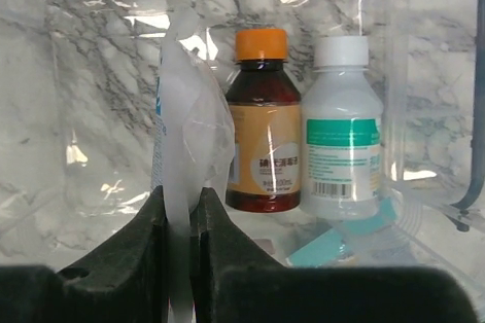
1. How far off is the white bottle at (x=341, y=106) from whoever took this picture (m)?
0.214 metres.
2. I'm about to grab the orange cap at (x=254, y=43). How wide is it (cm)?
1.6 centimetres.
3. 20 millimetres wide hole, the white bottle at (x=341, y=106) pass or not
No.
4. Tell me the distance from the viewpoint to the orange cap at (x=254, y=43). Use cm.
21.5 centimetres.
